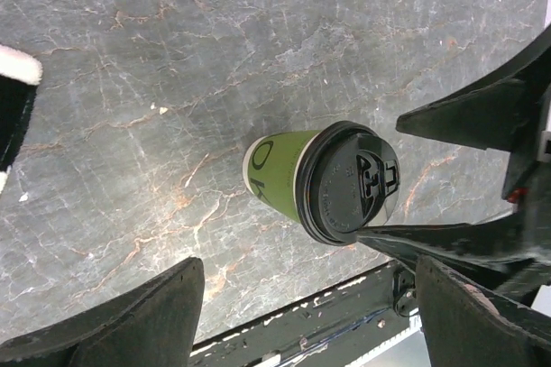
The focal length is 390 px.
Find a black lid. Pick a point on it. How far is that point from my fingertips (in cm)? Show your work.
Where the fingertips would meet: at (307, 266), depth ≈ 14.9 cm
Black lid: at (353, 179), depth ≈ 27.0 cm
Ahead = object depth - fingertip depth = 27.0 - 14.9 = 12.1 cm
Right of the fingertips ≈ 3.0 cm
Down from the fingertips ≈ -4.5 cm
Total distance = sqrt(ahead^2 + right^2 + down^2) = sqrt(12.1^2 + 3.0^2 + (-4.5)^2) = 13.3 cm
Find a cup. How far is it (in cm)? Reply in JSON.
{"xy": [321, 175], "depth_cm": 25.2}
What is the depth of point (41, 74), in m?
0.239
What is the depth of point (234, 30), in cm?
31.6
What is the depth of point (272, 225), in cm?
38.3
